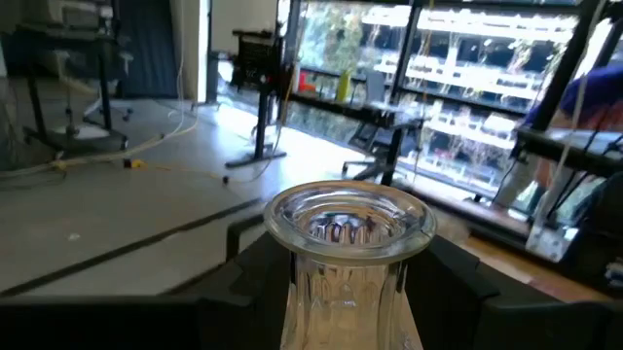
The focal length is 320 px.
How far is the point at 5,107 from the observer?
95.89 inches

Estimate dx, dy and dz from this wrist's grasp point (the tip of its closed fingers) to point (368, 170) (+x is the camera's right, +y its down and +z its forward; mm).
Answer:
(528, -93, 3027)

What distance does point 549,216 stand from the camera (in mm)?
668

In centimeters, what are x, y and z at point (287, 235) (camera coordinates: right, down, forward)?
(-0.7, 1.5, 8.3)

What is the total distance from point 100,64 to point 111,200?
134.4cm

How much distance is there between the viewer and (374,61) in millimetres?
3492

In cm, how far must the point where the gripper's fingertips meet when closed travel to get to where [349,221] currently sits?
0.7

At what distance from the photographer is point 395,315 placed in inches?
3.92

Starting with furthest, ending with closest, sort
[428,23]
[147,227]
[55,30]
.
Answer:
[428,23] > [55,30] > [147,227]

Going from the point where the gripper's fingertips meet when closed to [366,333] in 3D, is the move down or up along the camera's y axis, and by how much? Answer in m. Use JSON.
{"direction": "down", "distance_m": 0.031}

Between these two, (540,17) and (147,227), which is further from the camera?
(540,17)

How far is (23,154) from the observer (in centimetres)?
243.3

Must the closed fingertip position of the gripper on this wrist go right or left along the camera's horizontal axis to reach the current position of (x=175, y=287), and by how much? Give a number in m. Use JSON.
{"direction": "left", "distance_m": 0.651}

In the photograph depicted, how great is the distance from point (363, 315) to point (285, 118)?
13.684ft

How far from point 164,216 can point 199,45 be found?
3090mm

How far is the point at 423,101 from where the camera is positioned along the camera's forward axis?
3332 millimetres

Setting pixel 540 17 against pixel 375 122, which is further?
pixel 540 17

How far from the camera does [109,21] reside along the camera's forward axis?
2430mm

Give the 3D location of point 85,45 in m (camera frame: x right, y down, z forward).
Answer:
(-1.779, -1.033, 2.419)

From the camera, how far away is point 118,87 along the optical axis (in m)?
3.978

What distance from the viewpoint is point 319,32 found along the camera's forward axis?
373.5cm

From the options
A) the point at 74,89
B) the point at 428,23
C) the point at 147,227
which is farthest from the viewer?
the point at 74,89

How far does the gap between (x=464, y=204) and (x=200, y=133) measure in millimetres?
3475

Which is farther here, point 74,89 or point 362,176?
point 74,89

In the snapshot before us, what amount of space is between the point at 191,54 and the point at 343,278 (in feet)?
16.089

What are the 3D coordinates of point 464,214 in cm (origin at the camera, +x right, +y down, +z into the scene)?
(31.1, 7.5, 64.9)

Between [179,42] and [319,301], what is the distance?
5040 mm
